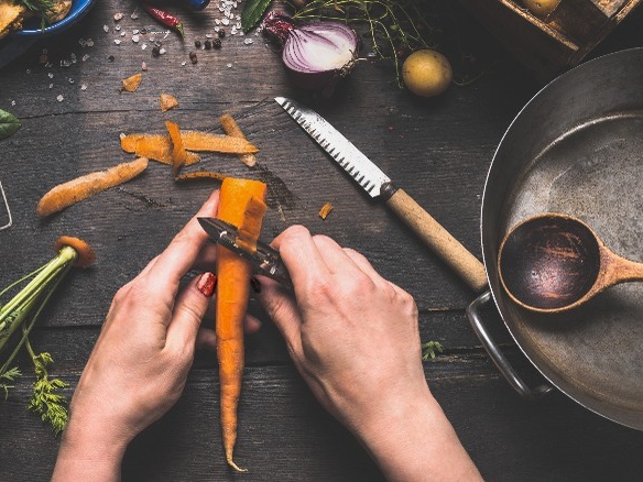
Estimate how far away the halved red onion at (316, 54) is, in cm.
77.4
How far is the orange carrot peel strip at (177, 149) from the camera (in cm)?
78.4
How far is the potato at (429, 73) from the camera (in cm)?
77.0
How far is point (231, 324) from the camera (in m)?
0.738
